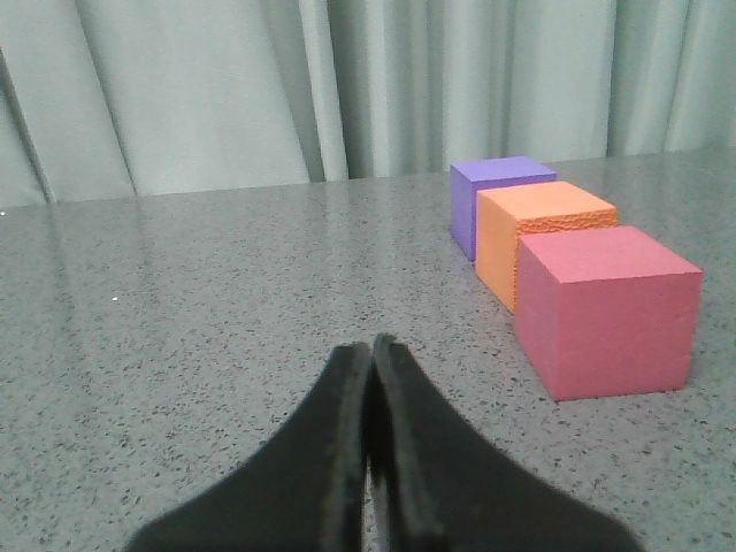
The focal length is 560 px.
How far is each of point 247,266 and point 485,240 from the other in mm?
180

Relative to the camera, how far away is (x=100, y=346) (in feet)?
1.074

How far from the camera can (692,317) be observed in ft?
0.785

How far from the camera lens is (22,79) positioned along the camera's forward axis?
1.882 ft

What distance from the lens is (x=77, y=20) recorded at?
1.856 ft

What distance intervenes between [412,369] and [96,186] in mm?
621

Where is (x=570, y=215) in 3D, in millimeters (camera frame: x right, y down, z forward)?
(110, -19, 308)

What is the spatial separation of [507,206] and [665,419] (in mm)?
138

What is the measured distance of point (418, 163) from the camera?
0.677 m

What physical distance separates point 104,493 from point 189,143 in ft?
1.538

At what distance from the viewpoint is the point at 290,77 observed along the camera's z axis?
2.021 feet

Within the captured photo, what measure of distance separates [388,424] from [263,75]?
22.35 inches

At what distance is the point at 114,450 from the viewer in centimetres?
24.3

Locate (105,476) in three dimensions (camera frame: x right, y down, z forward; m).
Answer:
(-0.106, 0.091, 0.229)

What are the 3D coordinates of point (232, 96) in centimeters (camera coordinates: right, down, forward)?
(-14.6, -16.6, 60.9)

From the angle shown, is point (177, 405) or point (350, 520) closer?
point (350, 520)

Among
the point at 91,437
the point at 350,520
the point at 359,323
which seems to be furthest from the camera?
the point at 359,323

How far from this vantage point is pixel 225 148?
0.631m

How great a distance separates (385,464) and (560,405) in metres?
0.185

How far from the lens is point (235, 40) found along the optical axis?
586 mm

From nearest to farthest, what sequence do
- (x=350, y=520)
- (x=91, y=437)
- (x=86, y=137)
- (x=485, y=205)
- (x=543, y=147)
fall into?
(x=350, y=520)
(x=91, y=437)
(x=485, y=205)
(x=86, y=137)
(x=543, y=147)

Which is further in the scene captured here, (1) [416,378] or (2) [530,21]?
(2) [530,21]

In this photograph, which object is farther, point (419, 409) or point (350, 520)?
point (419, 409)
